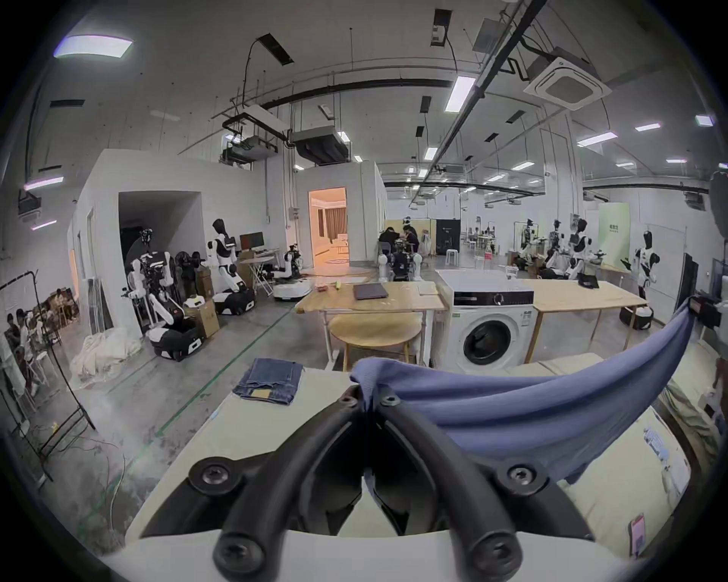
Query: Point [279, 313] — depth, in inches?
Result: roughly 122.7 in
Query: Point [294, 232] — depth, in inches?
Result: roughly 229.6 in
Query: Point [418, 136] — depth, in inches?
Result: roughly 274.0 in
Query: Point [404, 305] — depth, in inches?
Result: roughly 52.5 in
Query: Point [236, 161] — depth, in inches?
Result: roughly 173.0 in
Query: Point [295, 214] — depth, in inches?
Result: roughly 228.3 in
